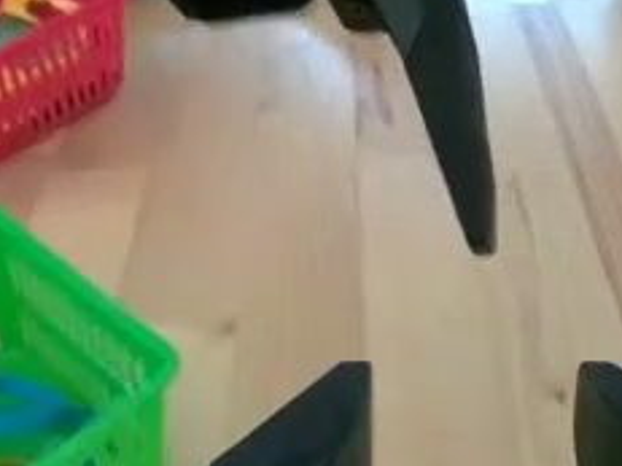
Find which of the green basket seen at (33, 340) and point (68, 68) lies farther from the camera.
Point (68, 68)
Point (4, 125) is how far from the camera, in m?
Roughly 0.414 m
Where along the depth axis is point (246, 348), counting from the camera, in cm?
Roughly 32.2 cm
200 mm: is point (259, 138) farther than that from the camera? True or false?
True
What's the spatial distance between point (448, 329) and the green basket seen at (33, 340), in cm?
Roughly 14.8 cm
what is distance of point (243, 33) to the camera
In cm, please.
Roughly 50.5 cm
